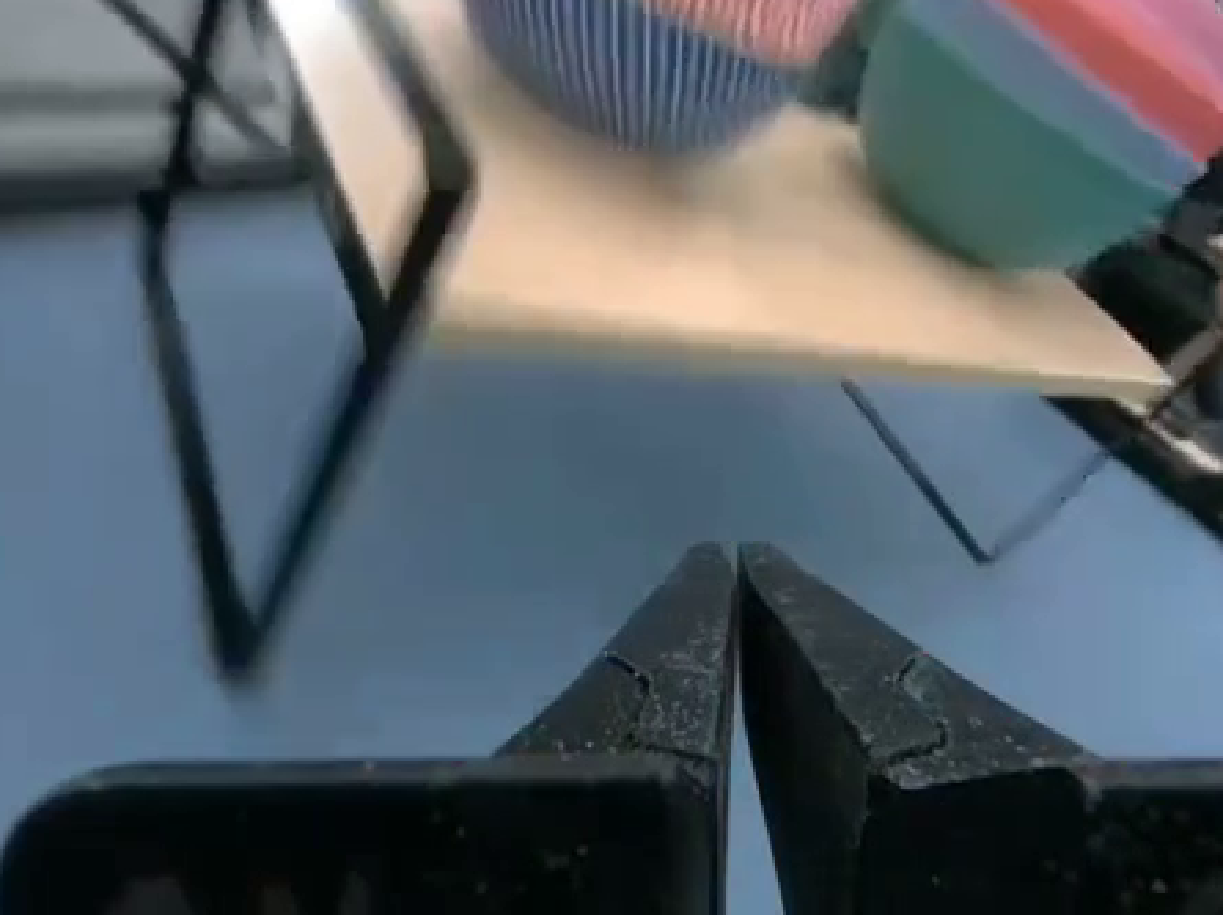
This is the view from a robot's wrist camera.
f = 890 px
### What is the maximum extent of the green bowl near (1001, 188)? Answer in mm.
126 mm

### Ignore everything else; how wide is the green bowl near (1001, 188)? Answer in mm.
67 mm

### which is deeper the light blue bowl near (952, 6) or the small patterned bowl near (658, 31)
The light blue bowl

